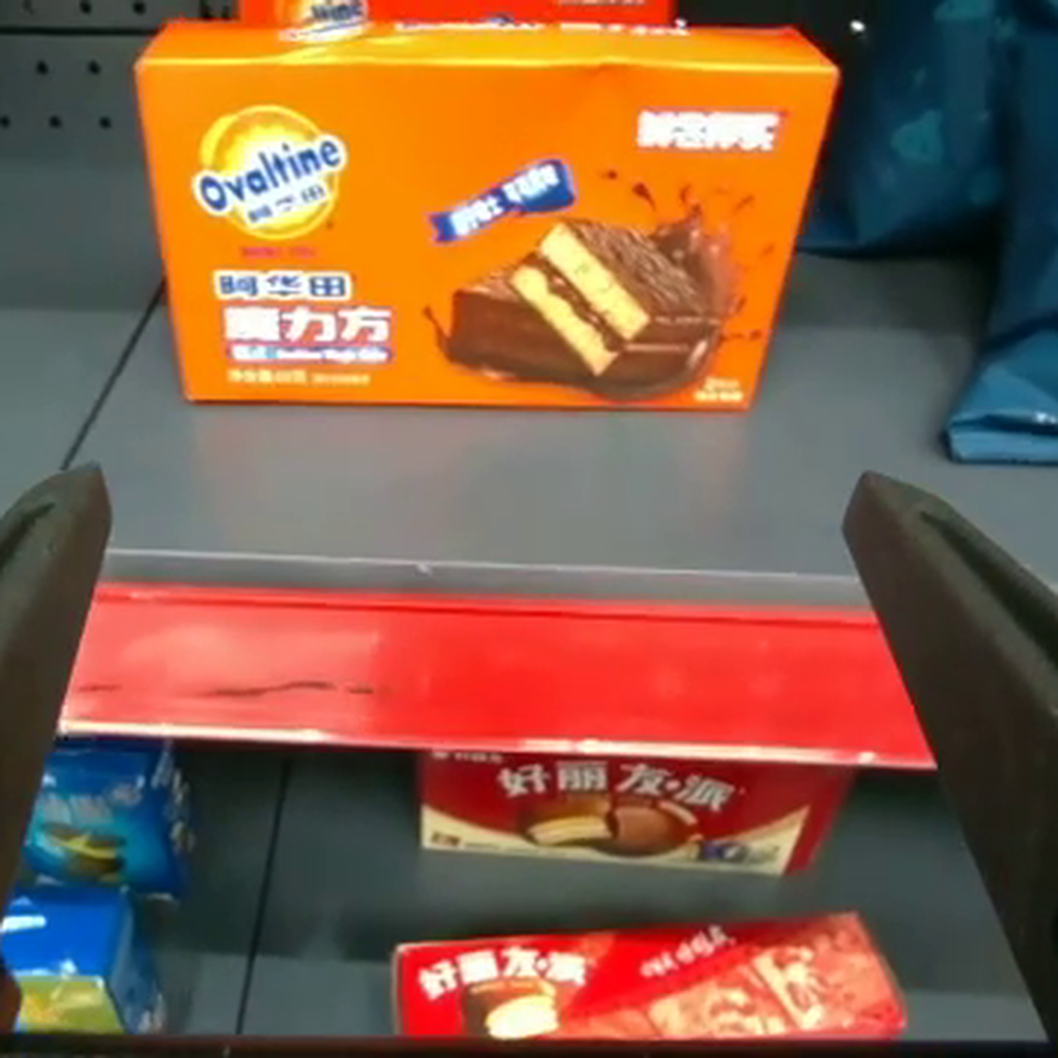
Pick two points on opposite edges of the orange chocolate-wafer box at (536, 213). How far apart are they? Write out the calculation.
True span ~ 18.3 cm
Edges: (158, 208), (798, 218)
Span in the image = sqrt((798 - 158)**2 + (218 - 208)**2) = 640 px
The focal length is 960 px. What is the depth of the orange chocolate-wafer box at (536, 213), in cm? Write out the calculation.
Distance from the camera = focal length * true span / span in the image = 960 * 18.3 / 640 = 27.4 cm
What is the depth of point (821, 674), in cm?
25.2
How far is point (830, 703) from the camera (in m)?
0.255
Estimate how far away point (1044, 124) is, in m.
0.304
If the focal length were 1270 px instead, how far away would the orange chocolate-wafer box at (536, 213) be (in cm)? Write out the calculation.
Distance from the camera = focal length * true span / span in the image = 1270 * 18.3 / 640 = 36.3 cm
